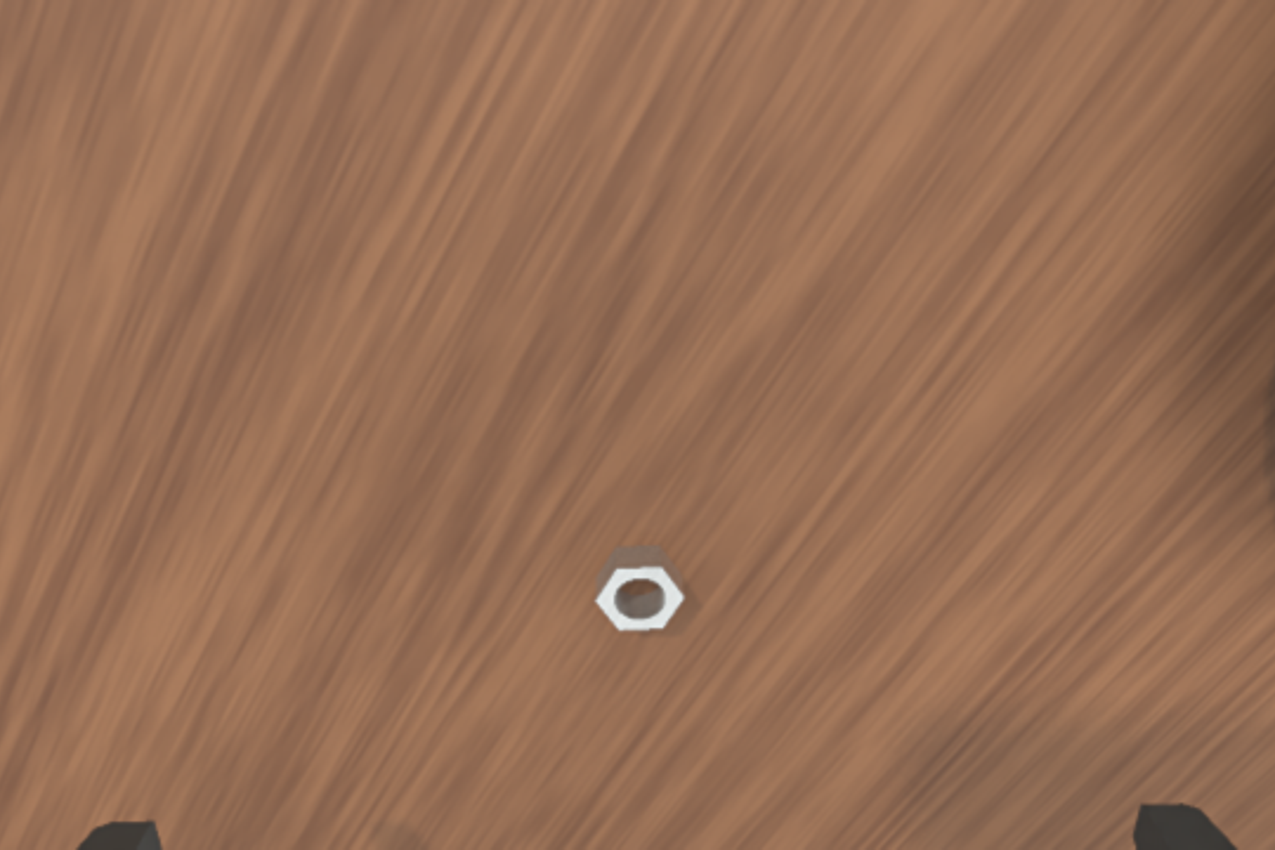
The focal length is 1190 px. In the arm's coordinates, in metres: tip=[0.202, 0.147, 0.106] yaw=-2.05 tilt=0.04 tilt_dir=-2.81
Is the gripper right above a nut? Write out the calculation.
Nut: pixel (638, 605)
Spot straight below the gripper: (636, 616)
Offset right in the picture ≈ 0.000 m
Offset up in the picture ≈ 0.004 m
Picture right, in the arm's axes = (cos(yaw), sin(yaw)) = (cos(-2.05), sin(-2.05)) = (-0.461, -0.887)
Picture up, in the arm's axes = (-sin(yaw), cos(yaw)) = (0.887, -0.461)
Move = offset right × picture right + offset up × picture up = 0.000 × (-0.461, -0.887) + 0.004 × (0.887, -0.461) = (0.004, -0.002) m
New position = tip + move = (0.202, 0.147) + (0.004, -0.002) = (0.206, 0.145) m
Distance to move = √(0.004² + (-0.002)²) = 0.004 m
Lined up (within 0.02 m)? 0.004 < 0.02, so yes
